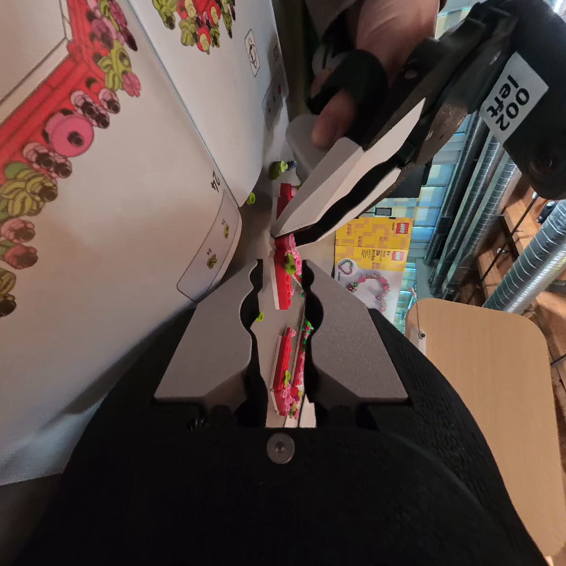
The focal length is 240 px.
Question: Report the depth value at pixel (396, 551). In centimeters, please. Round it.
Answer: I'd say 4 centimeters.

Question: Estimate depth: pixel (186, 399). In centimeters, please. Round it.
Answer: Approximately 6 centimeters.

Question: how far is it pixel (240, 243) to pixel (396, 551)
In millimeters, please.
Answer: They're about 135 millimeters apart.

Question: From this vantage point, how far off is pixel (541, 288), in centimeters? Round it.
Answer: The depth is 284 centimeters.

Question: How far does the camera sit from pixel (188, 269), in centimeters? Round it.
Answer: About 10 centimeters.

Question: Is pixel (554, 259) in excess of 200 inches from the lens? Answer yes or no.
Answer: no

